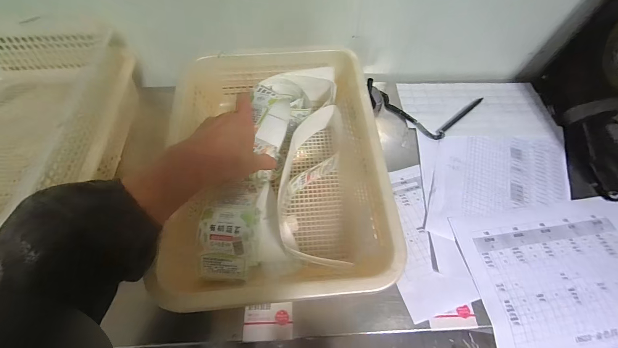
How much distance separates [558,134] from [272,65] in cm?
52.6

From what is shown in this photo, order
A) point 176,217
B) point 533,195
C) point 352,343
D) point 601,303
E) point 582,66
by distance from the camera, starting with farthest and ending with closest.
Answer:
1. point 352,343
2. point 582,66
3. point 533,195
4. point 601,303
5. point 176,217

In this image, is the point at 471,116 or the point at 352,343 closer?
the point at 471,116

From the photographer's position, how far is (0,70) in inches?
17.78

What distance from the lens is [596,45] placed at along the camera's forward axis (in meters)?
0.46

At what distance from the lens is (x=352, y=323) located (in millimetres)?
356

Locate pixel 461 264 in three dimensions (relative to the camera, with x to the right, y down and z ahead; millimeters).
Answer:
(210, 125, 380)

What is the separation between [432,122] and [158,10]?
55.9 cm

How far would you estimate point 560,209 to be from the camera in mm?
422

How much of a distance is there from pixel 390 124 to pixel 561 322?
36.6 cm

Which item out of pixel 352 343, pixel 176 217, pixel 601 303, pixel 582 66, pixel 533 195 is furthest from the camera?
pixel 352 343

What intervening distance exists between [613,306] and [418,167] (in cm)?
29.6

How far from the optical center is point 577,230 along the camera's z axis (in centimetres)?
40.8

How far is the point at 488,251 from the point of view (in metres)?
0.39

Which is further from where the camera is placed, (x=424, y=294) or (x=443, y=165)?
(x=443, y=165)

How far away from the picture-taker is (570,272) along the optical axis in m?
0.38

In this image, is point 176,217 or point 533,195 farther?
point 533,195

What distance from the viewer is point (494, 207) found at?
423 millimetres

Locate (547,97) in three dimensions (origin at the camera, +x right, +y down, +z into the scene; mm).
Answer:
(464, -150, 535)

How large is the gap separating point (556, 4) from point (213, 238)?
0.67m

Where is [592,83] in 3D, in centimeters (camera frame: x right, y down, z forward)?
(48.6, -15.5, 47.2)

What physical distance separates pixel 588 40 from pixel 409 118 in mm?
314

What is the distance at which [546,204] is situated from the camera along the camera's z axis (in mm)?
425
